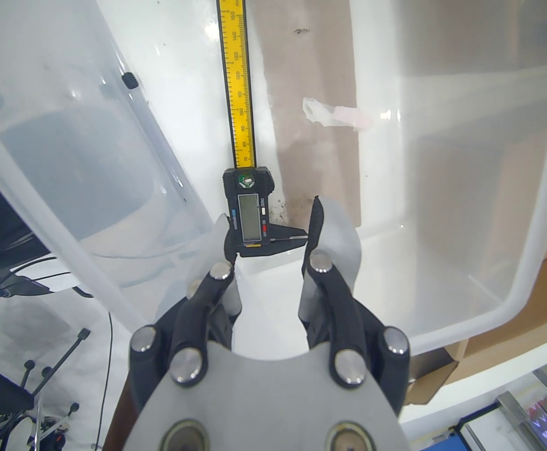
Figure out whether point (489, 168) or the caliper @ (248, 215) is nearer the camera.

point (489, 168)

Does point (148, 65) sit beyond the 20 cm mark from the camera? Yes or no?

No.

Do you think point (147, 77) or point (502, 330) is closer to the camera?

point (147, 77)

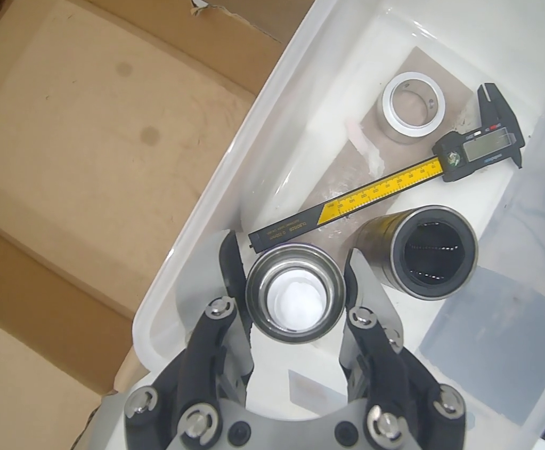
Figure out whether point (42, 355) or point (381, 146) is nearer the camera.

point (42, 355)

Does point (294, 86) sit beyond the 20 cm mark from the camera? Yes or no?

No.

Do you think point (406, 385) or point (155, 366) is closer to the camera?

point (406, 385)

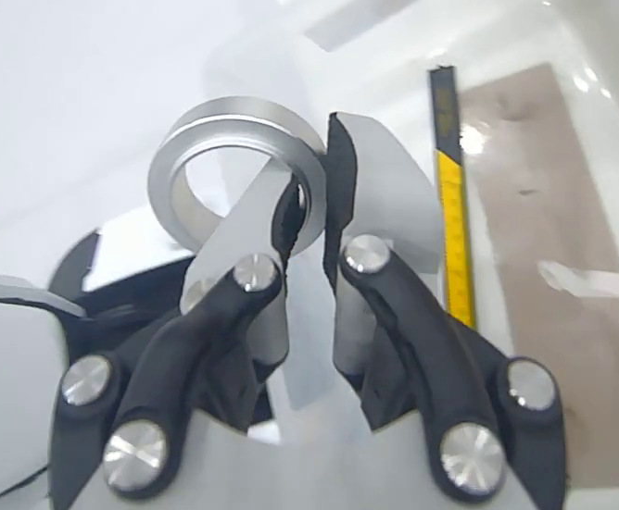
Figure out whether point (248, 300) or point (498, 306) is nearer the camera.

point (248, 300)

Does point (276, 281) sit beyond the 6.1 cm mark from the camera? Yes or no?

Yes.

Do you think point (237, 353) or point (549, 185) is closer to the camera?

point (237, 353)

